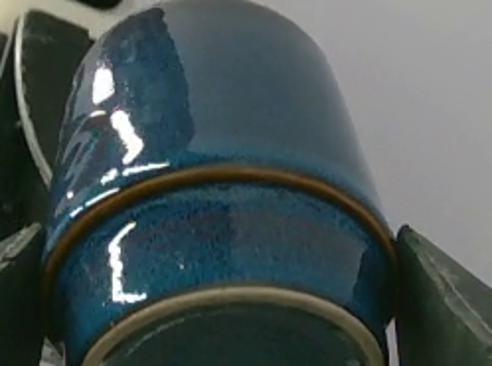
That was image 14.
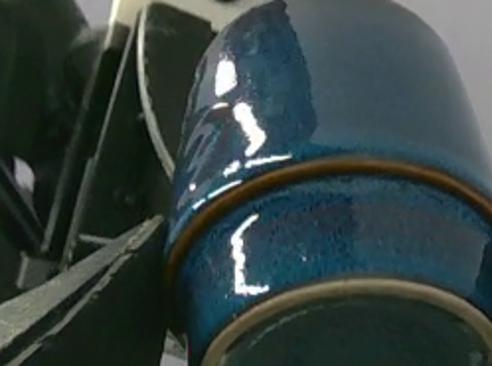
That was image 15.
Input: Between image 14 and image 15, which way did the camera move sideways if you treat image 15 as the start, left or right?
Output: right
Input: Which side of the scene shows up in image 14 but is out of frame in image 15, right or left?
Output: right
